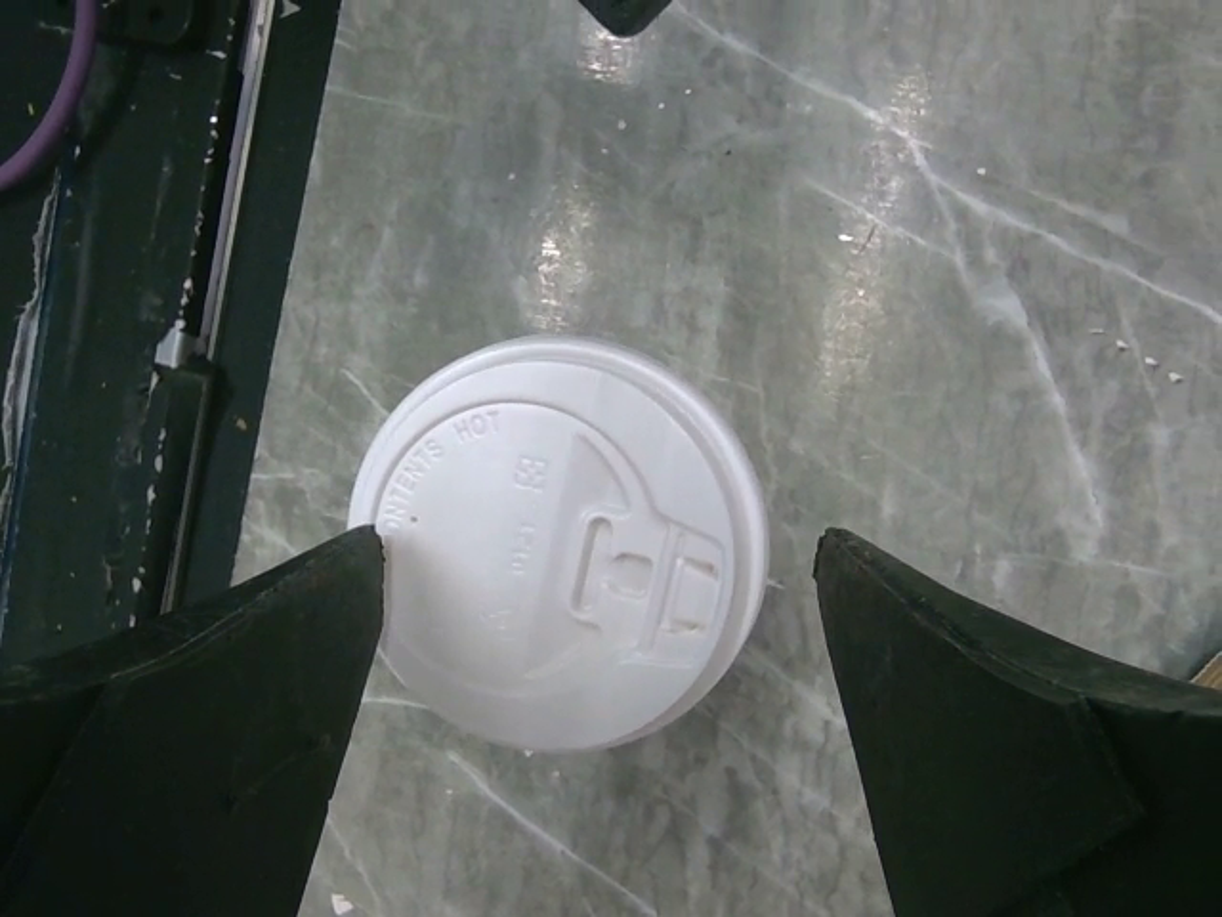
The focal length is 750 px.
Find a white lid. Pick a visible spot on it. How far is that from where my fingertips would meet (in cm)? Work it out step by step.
Where the fingertips would meet: pixel (598, 547), depth: about 14.9 cm
White lid: pixel (558, 495), depth: about 15.0 cm
Forward = object depth - fingertip depth = 15.0 - 14.9 = 0.1 cm
Right of the fingertips: about -0.8 cm
Down from the fingertips: about -1.0 cm
Total distance = sqrt(forward^2 + right^2 + down^2) = sqrt(0.1^2 + (-0.8)^2 + (-1.0)^2) = 1.3 cm
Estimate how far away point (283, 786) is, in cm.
10.7
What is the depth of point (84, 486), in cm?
30.7
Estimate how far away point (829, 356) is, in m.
0.27
